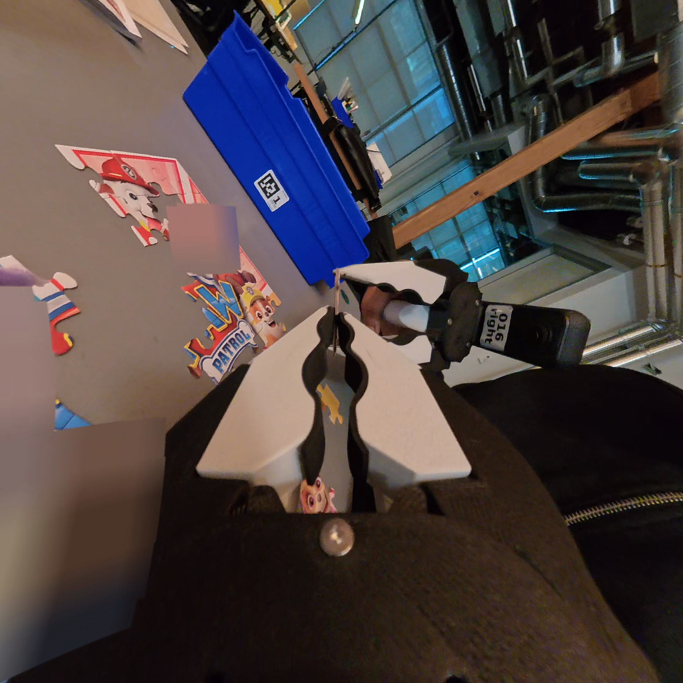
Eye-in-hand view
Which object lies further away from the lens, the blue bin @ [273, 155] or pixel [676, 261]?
Pixel [676, 261]

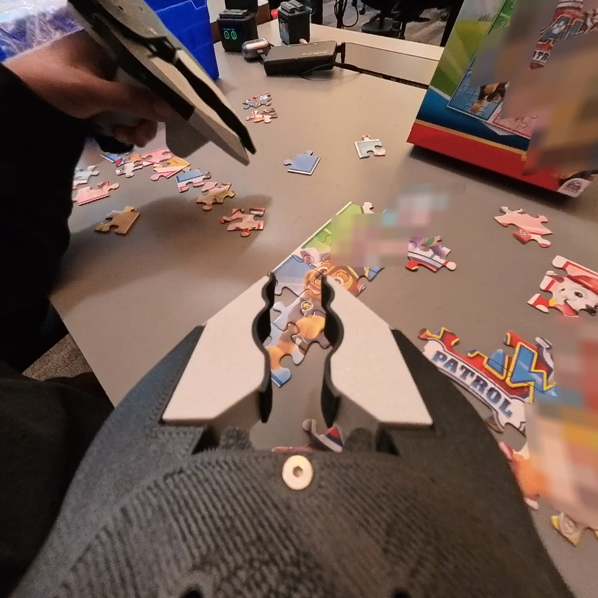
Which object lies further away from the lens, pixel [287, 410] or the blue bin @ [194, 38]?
The blue bin @ [194, 38]

